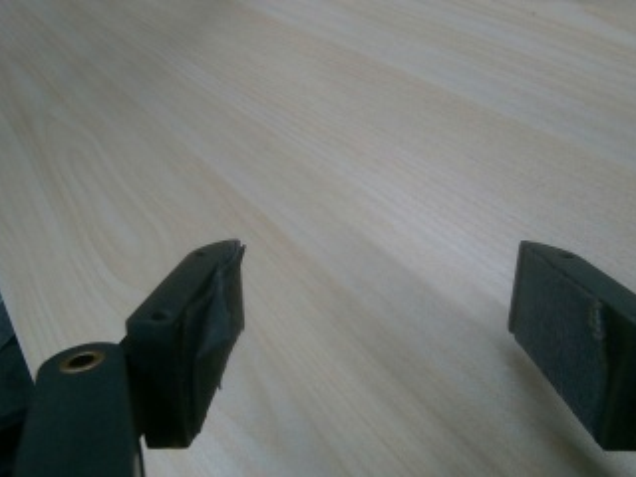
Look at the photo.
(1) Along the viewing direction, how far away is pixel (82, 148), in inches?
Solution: approx. 9.4 inches
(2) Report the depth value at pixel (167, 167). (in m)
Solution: approx. 0.205 meters
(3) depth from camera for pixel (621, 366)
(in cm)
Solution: approx. 6.4 centimeters
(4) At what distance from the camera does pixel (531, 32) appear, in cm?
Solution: approx. 16.0 centimeters
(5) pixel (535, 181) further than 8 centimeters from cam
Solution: yep
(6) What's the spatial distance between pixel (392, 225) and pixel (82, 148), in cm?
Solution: approx. 18.5 centimeters
